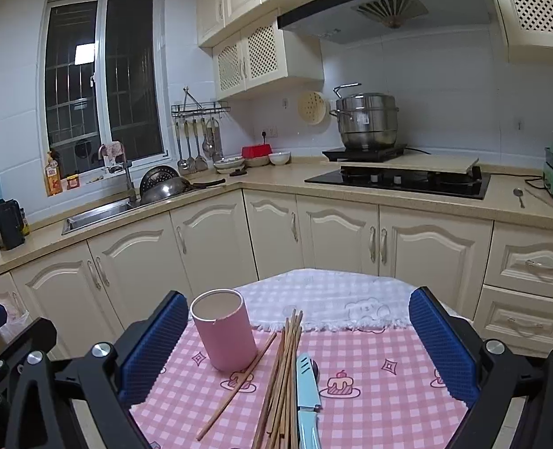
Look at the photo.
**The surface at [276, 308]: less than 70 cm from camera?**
yes

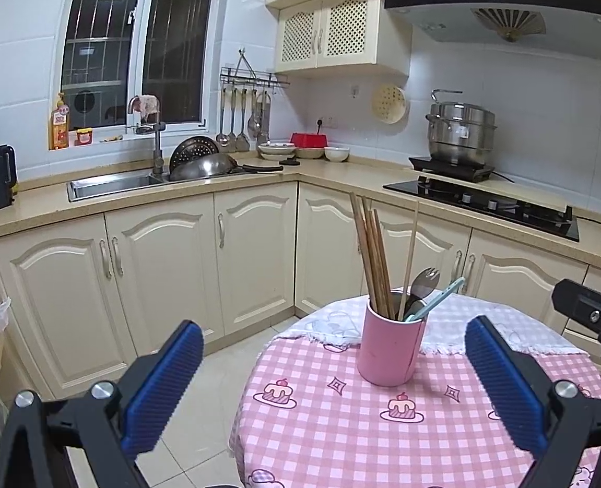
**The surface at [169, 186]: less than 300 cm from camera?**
yes

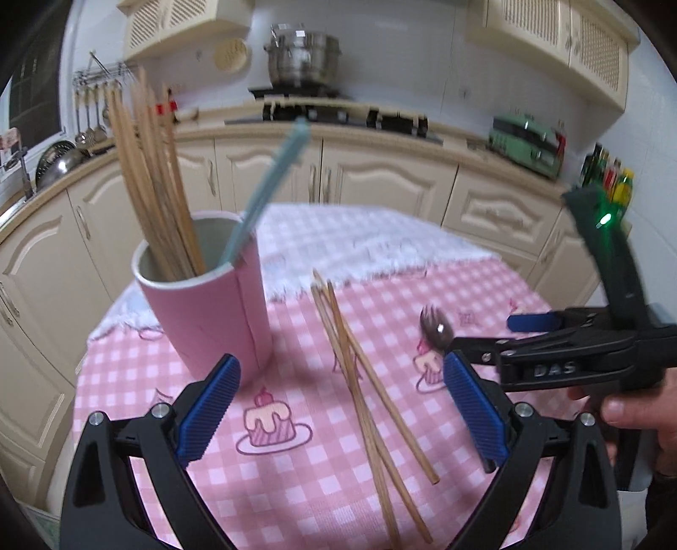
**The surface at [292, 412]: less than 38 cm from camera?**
yes

